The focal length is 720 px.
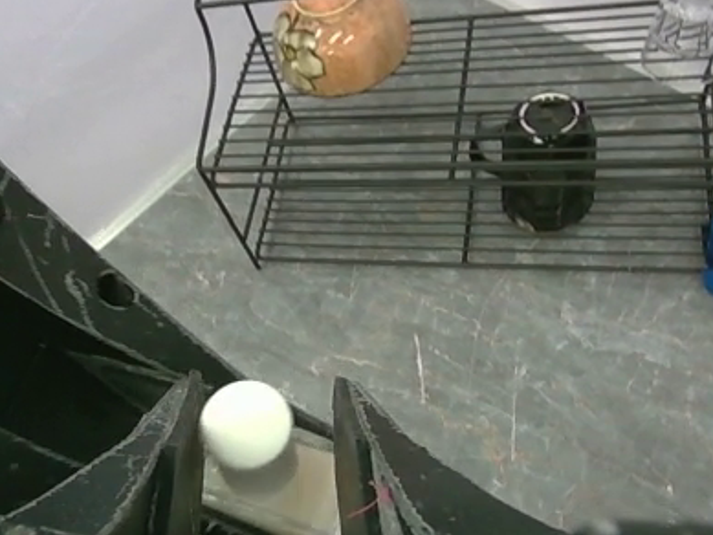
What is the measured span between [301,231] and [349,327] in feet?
0.425

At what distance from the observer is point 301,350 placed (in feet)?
2.284

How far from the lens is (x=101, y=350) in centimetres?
16.1

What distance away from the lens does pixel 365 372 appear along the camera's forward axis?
0.672m

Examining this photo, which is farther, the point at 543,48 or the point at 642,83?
the point at 543,48

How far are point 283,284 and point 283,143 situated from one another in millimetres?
178

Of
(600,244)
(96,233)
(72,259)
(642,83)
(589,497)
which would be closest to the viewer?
(72,259)

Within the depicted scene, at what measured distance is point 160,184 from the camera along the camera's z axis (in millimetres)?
866

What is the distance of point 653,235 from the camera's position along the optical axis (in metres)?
0.685

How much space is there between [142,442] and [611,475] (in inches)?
21.83

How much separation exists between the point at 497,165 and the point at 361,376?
0.747 feet

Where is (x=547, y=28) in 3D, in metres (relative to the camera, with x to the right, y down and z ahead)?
(0.214, -0.270, 0.848)

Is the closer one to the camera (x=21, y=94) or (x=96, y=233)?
(x=21, y=94)

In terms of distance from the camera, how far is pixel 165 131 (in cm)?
87.6

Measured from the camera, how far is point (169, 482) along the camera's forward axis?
0.093 metres

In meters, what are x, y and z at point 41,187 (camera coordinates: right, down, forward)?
(-0.363, -0.092, 0.795)

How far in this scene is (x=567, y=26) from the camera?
83.9 centimetres

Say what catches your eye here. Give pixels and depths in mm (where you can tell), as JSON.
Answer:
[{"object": "brown round vase", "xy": [340, 30], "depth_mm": 625}, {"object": "white cap", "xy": [244, 424], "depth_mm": 145}, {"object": "black jar", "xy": [550, 160], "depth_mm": 620}, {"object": "black wire rack", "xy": [246, 211]}, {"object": "clear glass", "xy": [697, 8]}]
